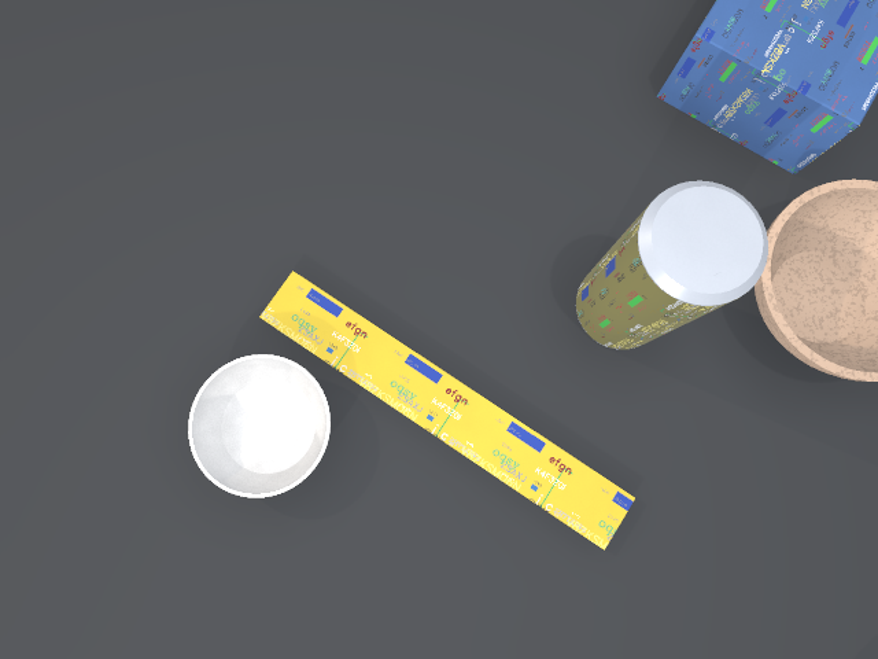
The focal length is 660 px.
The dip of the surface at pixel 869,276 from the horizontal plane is 50 deg.
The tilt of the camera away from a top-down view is 10 deg.
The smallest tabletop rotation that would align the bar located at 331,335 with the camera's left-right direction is 34 deg.
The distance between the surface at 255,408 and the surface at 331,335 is 0.061 metres.
